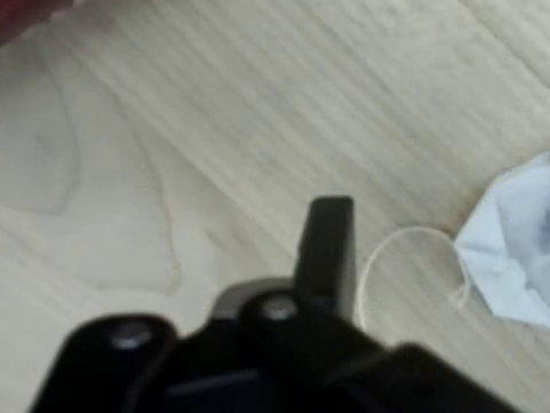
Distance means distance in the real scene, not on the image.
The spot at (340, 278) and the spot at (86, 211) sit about 80mm from each other.
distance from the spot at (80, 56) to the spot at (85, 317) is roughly 62mm
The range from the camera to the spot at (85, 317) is 204mm.
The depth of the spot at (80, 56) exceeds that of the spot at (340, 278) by 45mm.
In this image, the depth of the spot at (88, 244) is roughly 194mm.
